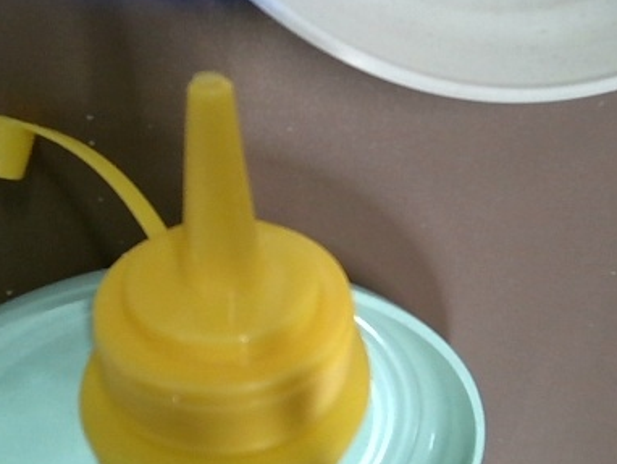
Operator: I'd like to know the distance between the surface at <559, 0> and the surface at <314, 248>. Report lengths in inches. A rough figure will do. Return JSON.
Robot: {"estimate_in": 4}
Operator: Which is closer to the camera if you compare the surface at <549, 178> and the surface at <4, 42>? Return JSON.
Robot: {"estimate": "surface at <4, 42>"}
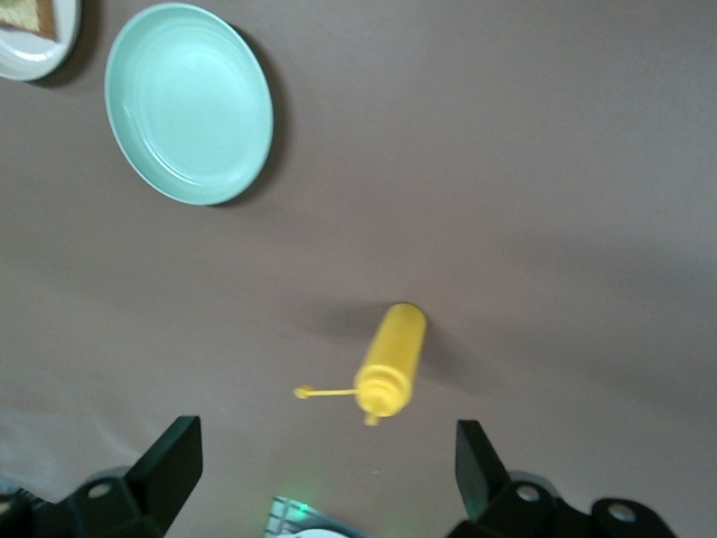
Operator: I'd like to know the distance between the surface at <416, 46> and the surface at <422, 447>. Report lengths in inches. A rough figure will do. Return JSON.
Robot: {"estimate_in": 18}
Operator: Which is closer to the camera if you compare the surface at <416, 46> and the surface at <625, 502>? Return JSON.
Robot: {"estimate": "surface at <625, 502>"}
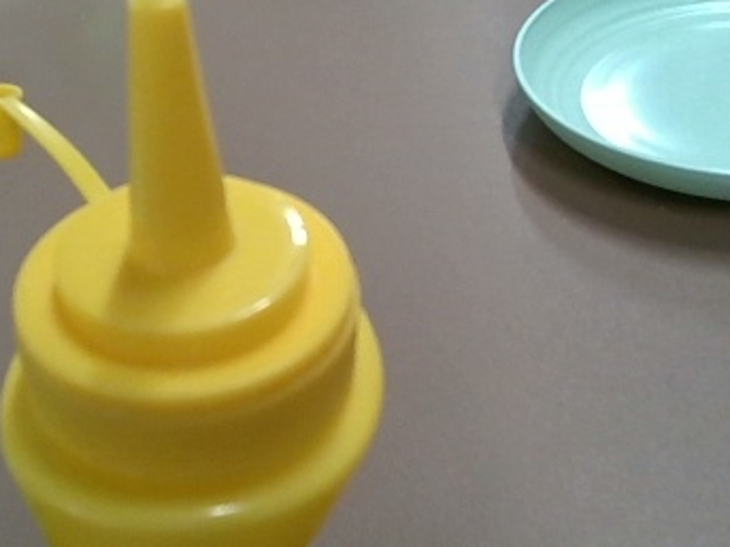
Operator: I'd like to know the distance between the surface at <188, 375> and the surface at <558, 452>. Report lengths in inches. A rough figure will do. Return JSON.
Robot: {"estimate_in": 7}
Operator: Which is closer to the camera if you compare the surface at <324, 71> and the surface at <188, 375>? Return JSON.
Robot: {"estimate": "surface at <188, 375>"}
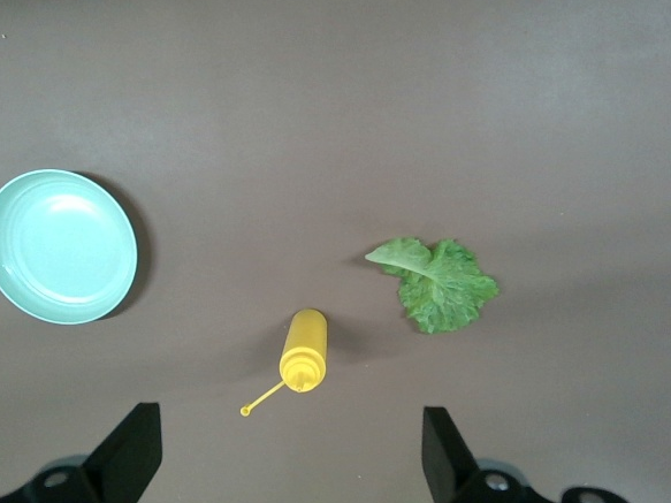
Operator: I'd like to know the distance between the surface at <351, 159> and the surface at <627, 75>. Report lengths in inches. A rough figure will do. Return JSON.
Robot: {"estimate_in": 13}
